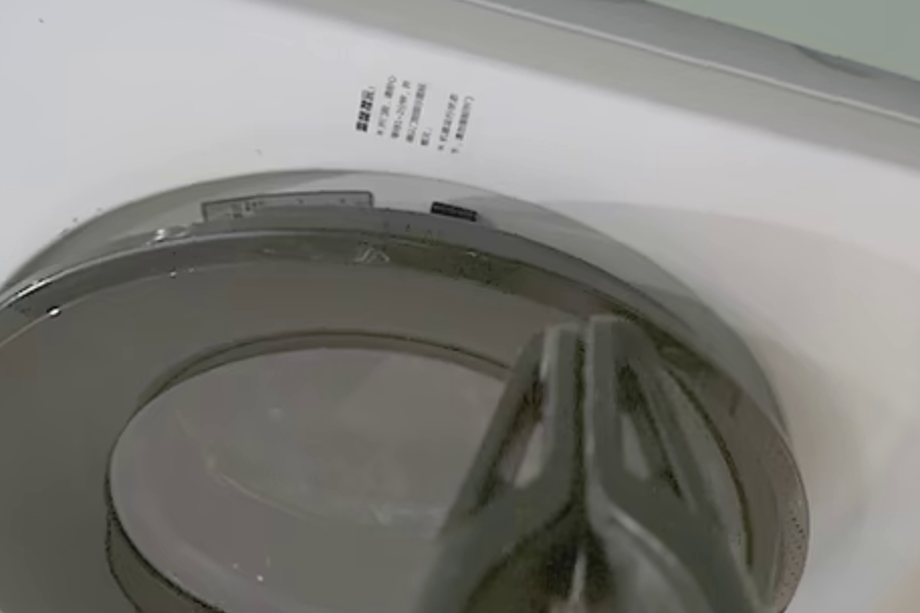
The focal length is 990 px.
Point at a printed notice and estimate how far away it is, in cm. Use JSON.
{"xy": [412, 115], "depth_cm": 41.4}
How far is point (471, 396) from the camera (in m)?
0.531
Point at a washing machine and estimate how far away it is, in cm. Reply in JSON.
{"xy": [162, 160], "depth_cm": 42.1}
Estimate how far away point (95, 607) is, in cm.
60.0
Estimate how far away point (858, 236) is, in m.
0.466
